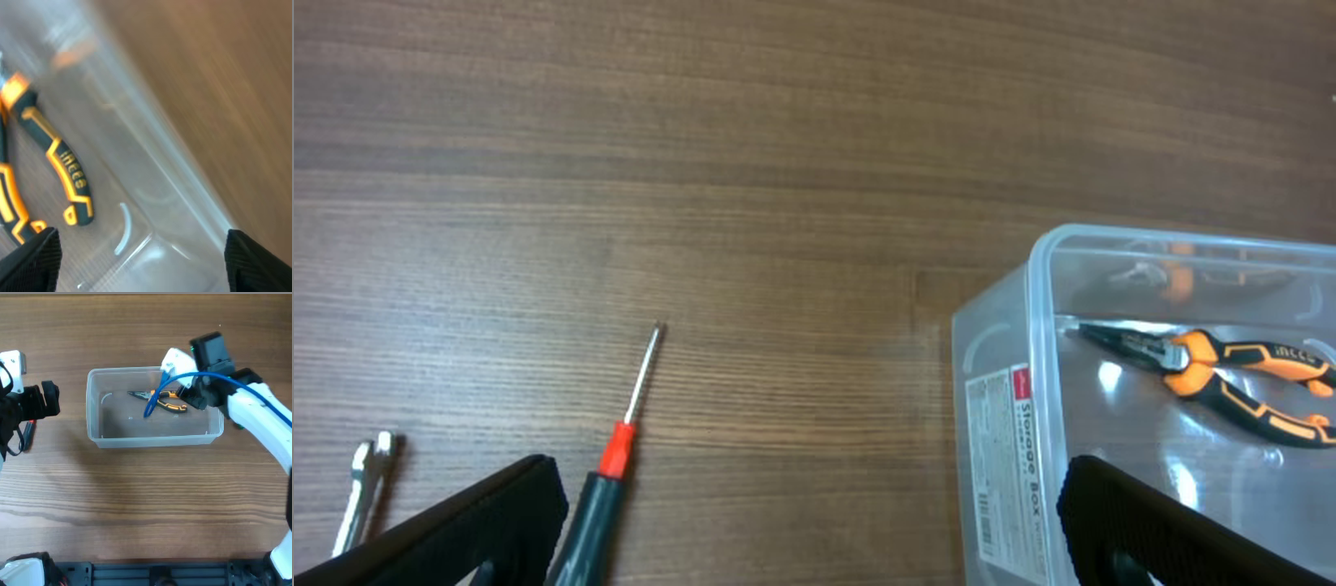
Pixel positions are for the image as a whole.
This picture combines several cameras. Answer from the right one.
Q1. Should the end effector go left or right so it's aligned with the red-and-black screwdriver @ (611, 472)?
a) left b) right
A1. a

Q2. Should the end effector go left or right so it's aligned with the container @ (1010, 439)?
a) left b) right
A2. b

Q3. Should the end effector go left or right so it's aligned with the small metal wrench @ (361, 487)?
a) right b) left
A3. b

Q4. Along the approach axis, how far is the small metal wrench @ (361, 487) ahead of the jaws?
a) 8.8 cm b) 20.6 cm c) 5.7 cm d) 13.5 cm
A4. a

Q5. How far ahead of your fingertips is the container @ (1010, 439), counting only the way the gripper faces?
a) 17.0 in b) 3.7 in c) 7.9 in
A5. b

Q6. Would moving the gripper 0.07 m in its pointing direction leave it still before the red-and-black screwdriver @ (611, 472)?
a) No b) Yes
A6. b

